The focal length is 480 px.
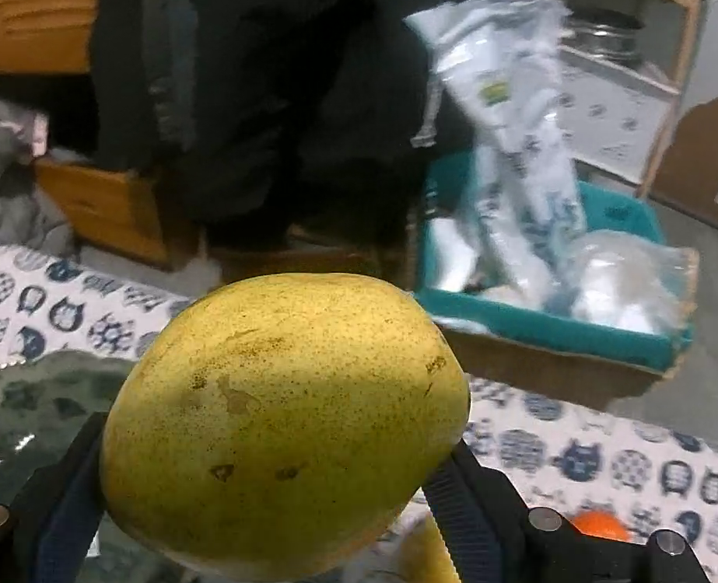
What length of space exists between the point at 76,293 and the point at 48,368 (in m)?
0.08

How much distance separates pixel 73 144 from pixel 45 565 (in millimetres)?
1031

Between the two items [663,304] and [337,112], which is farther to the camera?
[337,112]

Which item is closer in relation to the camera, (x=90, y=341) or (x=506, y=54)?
(x=90, y=341)

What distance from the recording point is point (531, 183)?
484 mm

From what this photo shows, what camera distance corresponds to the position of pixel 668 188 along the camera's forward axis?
1.41 metres

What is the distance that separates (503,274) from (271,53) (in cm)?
35.0

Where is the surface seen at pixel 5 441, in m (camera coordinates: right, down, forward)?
(-0.274, 0.121, 0.290)

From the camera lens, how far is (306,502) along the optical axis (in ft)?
0.26

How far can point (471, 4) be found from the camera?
0.41 meters

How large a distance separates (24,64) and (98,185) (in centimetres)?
28.2

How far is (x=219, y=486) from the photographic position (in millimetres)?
77

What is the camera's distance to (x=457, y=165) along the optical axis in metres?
0.62

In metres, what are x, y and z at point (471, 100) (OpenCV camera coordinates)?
(0.116, -0.184, 0.438)

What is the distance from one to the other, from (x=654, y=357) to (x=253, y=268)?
2.099ft

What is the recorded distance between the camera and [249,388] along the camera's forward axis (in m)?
0.08

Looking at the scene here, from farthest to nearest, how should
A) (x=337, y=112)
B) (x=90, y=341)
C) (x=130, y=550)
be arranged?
(x=337, y=112) → (x=90, y=341) → (x=130, y=550)

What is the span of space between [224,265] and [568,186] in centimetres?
59.1

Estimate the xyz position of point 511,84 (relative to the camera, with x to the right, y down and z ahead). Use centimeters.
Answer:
(17.6, -22.4, 47.8)

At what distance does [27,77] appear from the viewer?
75.4 centimetres

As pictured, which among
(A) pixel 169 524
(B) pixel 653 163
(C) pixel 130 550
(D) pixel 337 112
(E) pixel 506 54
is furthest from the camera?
(B) pixel 653 163

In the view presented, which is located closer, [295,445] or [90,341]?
[295,445]

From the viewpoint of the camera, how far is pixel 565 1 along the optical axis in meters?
0.69
